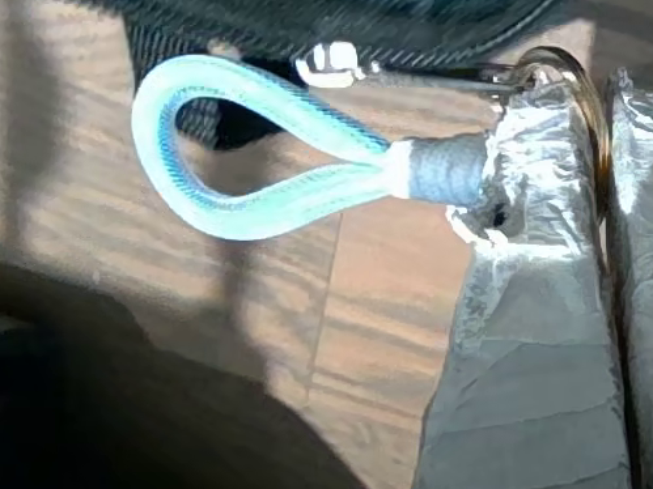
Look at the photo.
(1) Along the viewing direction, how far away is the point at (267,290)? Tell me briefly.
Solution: From where the picture was taken, the point at (267,290) is about 38.8 cm away.
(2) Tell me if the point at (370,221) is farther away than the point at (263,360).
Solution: nope
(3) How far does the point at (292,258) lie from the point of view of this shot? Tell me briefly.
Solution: Along the camera's viewing axis, the point at (292,258) is 37.0 cm out.
